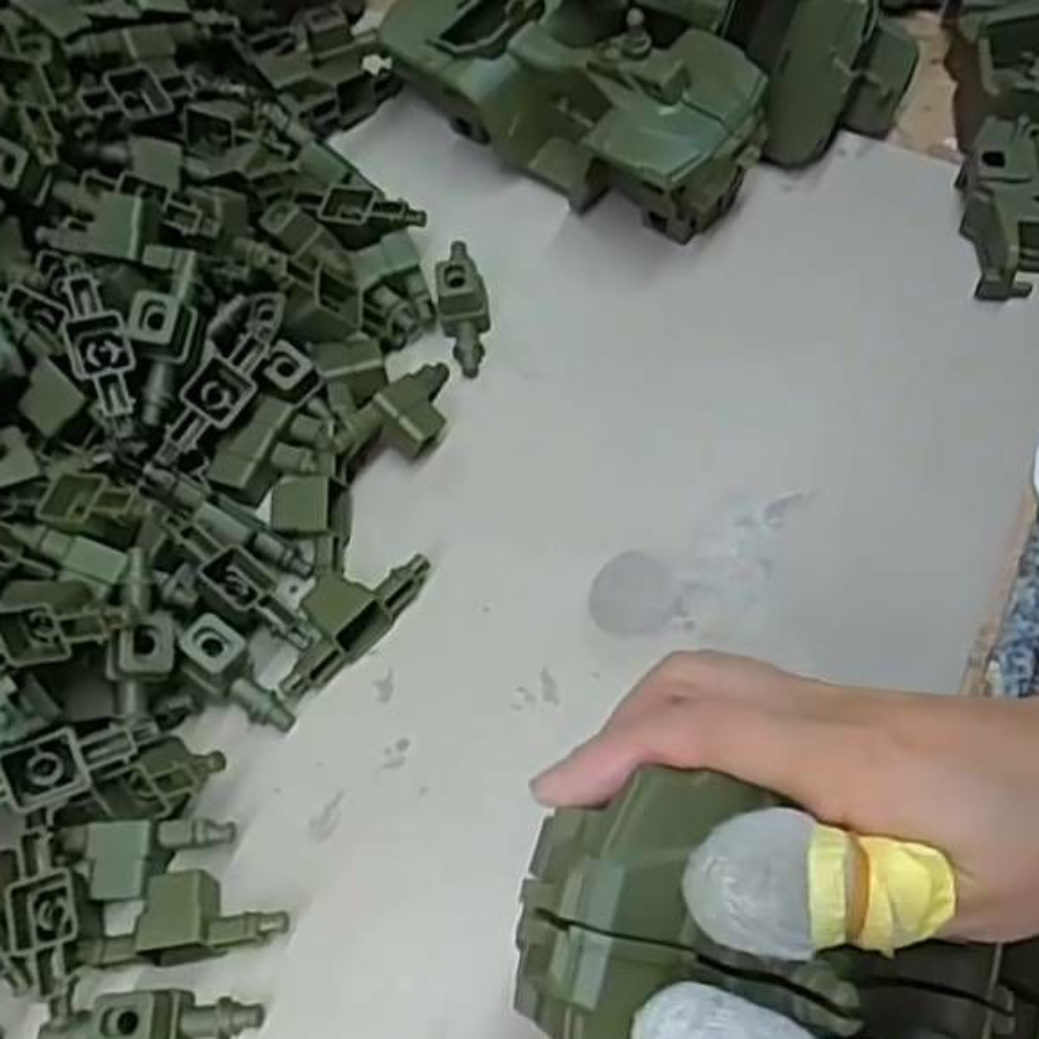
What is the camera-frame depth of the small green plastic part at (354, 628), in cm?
38.7
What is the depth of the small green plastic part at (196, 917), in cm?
33.9
